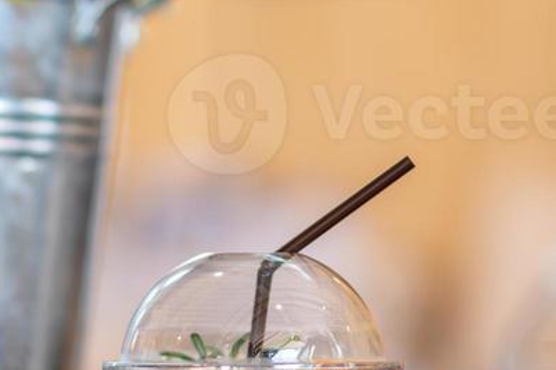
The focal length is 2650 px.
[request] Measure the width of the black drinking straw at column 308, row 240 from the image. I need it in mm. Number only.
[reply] 6
